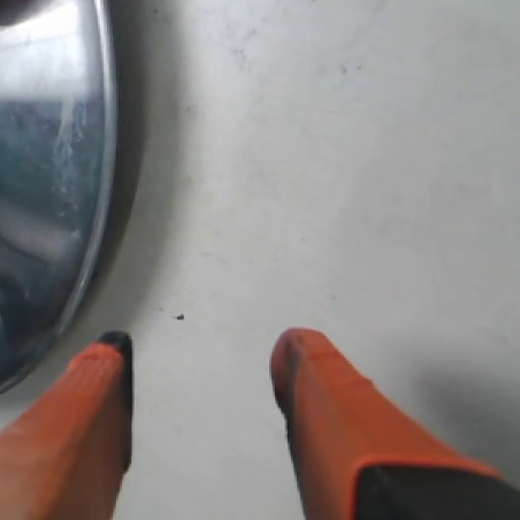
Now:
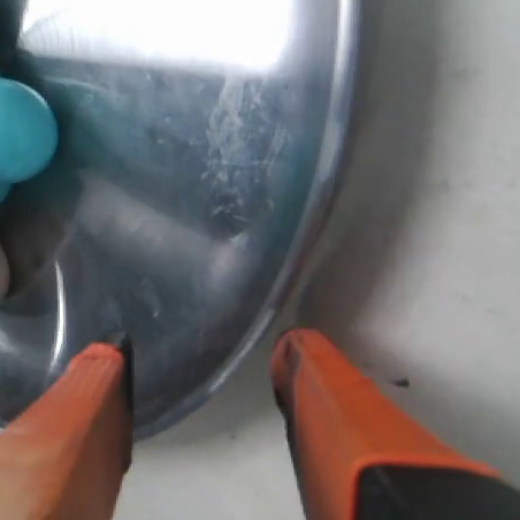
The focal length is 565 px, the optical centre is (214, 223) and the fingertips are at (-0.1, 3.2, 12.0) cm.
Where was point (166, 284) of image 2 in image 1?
[33, 272]
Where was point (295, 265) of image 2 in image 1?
[101, 241]
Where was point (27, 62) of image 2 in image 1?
out of view
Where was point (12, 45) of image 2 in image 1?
out of view
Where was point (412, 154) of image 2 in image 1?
[171, 162]
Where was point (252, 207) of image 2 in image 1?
[82, 211]
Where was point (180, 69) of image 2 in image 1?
[32, 110]
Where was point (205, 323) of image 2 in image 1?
[58, 297]
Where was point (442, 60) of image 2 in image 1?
[179, 101]
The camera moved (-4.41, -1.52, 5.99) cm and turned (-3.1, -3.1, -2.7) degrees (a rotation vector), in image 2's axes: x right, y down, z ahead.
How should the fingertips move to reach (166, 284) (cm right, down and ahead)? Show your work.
Match in image 1: (33, 272)
Lens distortion: small
Corrected for the turn = (33, 272) rotated by (3.1, 3.1, 2.7) degrees = (65, 233)
Disparity in x = 65 − 166 = -101 px
Pixels from centre = 65 − 214 = -149 px
Depth = (focal length × move right − pixels from centre × move ahead) ÷ disparity = (565 × (-4.41) − (-149) × 5.99) ÷ (-101) = (-2491.65 − (-892.51)) ÷ (-101) = -1599.14 ÷ (-101) = 15.8 cm
Right of the camera = (x − centre x) × depth ÷ focal length = (166 − 214) × 15.8 ÷ 565 = -1.3 cm
Down from the camera = (y − centre y) × depth ÷ focal length = (284 − 223) × 15.8 ÷ 565 = 1.7 cm
Offset = (right, down, depth) − fingertips = (-1.3, 1.7, 15.8) − (-0.1, 3.2, 12.0) = (-1.2, -1.5, 3.8) cm
Between the fingers? no
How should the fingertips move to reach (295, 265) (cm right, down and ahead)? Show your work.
Match in image 1: (101, 241)
Lens distortion: small
Corrected for the turn = (101, 241) rotated by (3.1, 3.1, 2.7) degrees = (132, 206)
Disparity in x = 132 − 295 = -163 px
Pixels from centre = 132 − 214 = -82 px
Depth = (focal length × move right − pixels from centre × move ahead) ÷ disparity = (565 × (-4.41) − (-82) × 5.99) ÷ (-163) = (-2491.65 − (-491.18)) ÷ (-163) = -2000.47 ÷ (-163) = 12.3 cm
Right of the camera = (x − centre x) × depth ÷ focal length = (295 − 214) × 12.3 ÷ 565 = 1.8 cm
Down from the camera = (y − centre y) × depth ÷ focal length = (265 − 223) × 12.3 ÷ 565 = 0.9 cm
Offset = (right, down, depth) − fingertips = (1.8, 0.9, 12.3) − (-0.1, 3.2, 12.0) = (1.9, -2.3, 0.3) cm
Between the fingers? no
